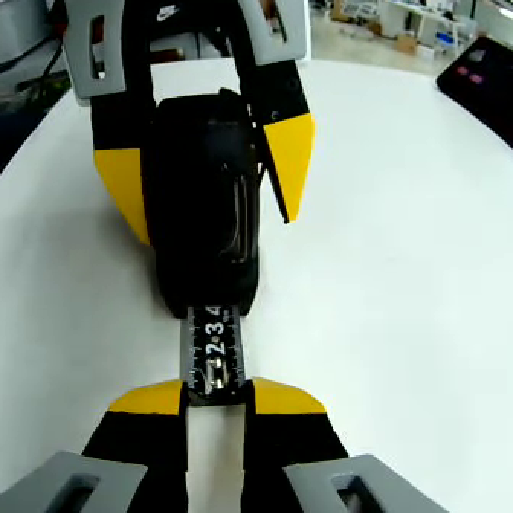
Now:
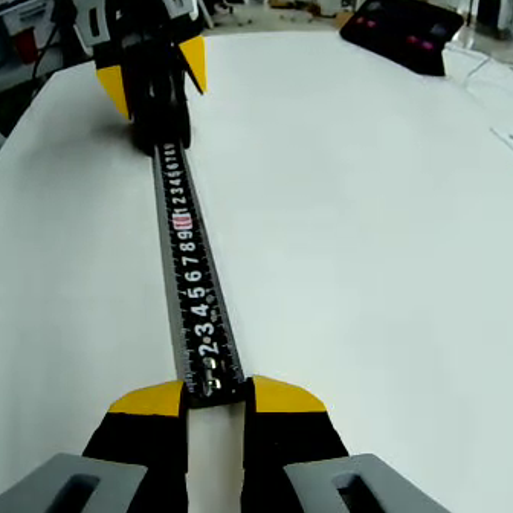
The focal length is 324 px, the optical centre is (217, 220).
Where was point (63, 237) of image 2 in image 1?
[32, 437]
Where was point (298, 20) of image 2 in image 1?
[357, 37]
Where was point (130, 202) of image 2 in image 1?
hidden
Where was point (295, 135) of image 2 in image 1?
[406, 296]
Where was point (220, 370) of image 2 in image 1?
moved
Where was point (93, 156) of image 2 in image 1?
[88, 274]
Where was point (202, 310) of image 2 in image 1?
moved
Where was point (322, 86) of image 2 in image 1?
[434, 181]
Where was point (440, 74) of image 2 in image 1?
out of view
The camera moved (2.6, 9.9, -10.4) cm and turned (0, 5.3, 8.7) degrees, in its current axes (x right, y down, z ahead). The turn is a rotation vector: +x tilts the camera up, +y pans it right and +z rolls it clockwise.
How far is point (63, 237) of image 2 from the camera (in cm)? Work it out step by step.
Match in image 1: (32, 437)
Lens distortion: too large to triangulate
Depth by eye ≈ 20.0 cm
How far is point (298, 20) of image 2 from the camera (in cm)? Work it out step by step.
Match in image 1: (357, 37)
Lens distortion: too large to triangulate
Depth by eye ≈ 327.7 cm
